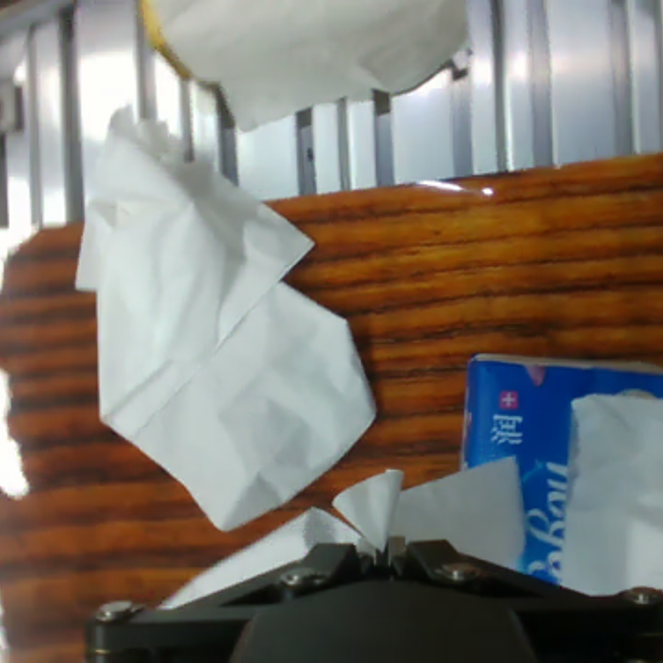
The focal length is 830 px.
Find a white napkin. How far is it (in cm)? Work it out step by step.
Position in the image: (236, 396)
Endpoints: (87, 219), (340, 455)
Apparent size = √((340 - 87)² + (455 - 219)²) = 346 px
Physical size ≈ 17.3 cm
Distance = focal length × physical size / apparent size = 830 × 17.3 / 346 = 41.5 cm
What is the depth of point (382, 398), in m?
0.413
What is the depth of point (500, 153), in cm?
41.2
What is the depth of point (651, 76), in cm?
40.8
